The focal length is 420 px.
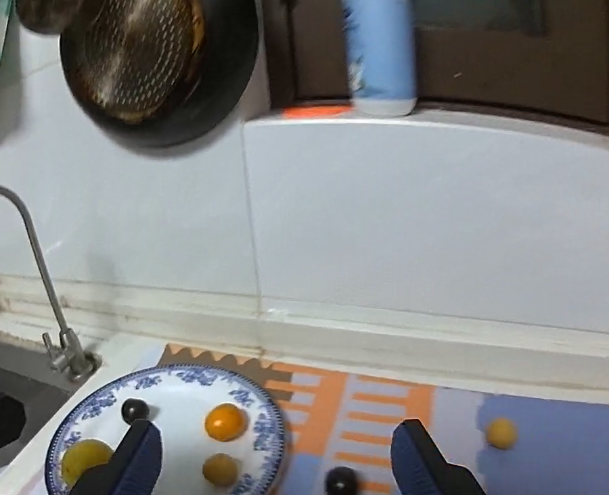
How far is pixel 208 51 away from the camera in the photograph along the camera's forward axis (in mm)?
319

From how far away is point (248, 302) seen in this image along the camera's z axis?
45.8 centimetres

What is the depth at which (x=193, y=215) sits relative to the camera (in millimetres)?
433

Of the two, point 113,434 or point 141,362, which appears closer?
point 113,434

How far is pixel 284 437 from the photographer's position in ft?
1.059

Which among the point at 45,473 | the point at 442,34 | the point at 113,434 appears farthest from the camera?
the point at 442,34

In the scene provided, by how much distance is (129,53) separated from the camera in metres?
0.329

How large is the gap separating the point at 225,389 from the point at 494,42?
43.9cm

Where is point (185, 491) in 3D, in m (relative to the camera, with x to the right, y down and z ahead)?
(-0.093, 0.190, 0.277)

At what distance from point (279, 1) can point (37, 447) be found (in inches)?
20.28

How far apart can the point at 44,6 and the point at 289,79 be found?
0.256 metres

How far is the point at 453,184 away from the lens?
0.350 meters

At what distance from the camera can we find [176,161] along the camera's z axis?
41.2 cm

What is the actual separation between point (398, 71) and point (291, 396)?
1.046 ft

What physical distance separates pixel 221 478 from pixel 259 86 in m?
0.364

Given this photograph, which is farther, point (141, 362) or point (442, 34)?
point (141, 362)

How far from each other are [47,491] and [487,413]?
0.402 metres

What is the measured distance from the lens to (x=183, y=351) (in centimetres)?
44.9

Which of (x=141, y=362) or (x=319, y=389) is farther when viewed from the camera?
(x=141, y=362)

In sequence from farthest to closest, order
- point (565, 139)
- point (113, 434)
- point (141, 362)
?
point (141, 362) → point (113, 434) → point (565, 139)

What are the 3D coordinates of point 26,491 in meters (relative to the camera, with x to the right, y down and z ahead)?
(-0.249, 0.209, 0.262)

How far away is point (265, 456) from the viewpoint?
30.4cm

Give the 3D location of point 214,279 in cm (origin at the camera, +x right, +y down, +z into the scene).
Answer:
(-10.1, 3.5, 45.9)
